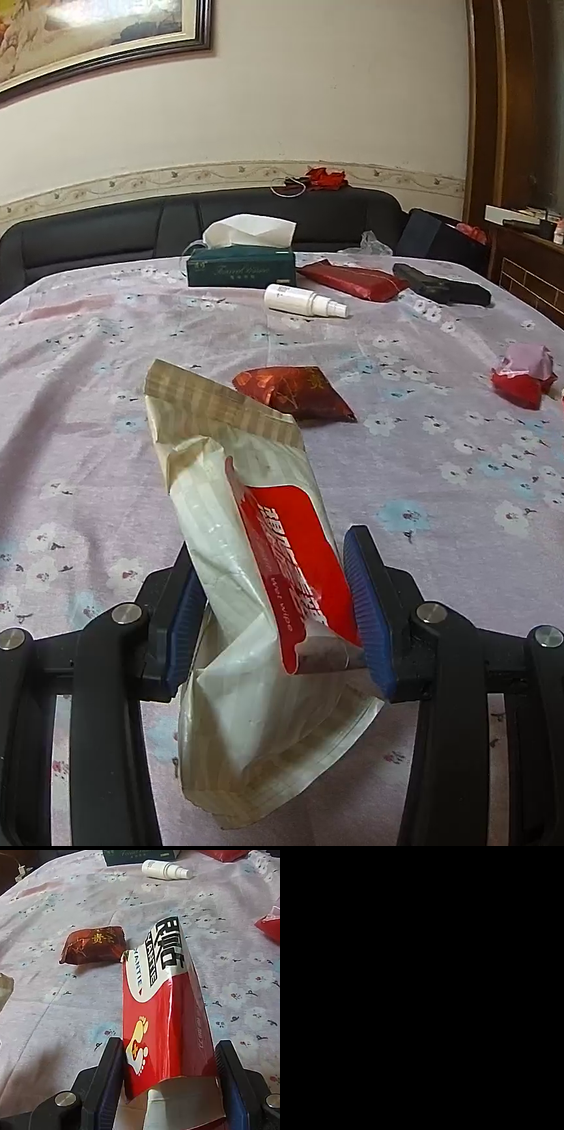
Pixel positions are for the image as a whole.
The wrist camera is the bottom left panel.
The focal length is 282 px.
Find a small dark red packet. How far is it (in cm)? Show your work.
Pixel: (93, 946)
Endpoints: (63, 947), (127, 943)
Apparent span = √((127 − 63)² + (947 − 943)²) = 64 px
Real span ≈ 6.8 cm
Depth = focal length × real span / apparent span = 282 × 6.8 / 64 = 30.0 cm
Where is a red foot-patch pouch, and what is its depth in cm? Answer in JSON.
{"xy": [169, 1019], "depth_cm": 9.0}
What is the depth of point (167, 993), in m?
0.094
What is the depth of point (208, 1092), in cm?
9.0
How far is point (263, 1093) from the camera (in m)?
0.077
